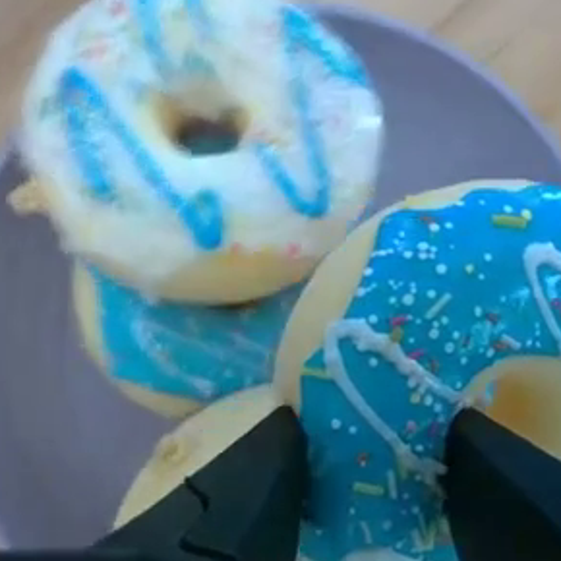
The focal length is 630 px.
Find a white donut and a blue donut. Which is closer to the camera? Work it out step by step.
White donut: pixel (188, 68), depth ~ 14.0 cm
Blue donut: pixel (505, 281), depth ~ 9.6 cm
Comparison: 9.6 < 14.0
Answer: blue donut
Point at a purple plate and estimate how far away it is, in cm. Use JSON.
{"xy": [55, 438], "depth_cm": 17.8}
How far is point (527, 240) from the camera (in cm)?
9.7
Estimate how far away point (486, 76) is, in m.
0.204
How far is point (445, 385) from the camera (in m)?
0.096
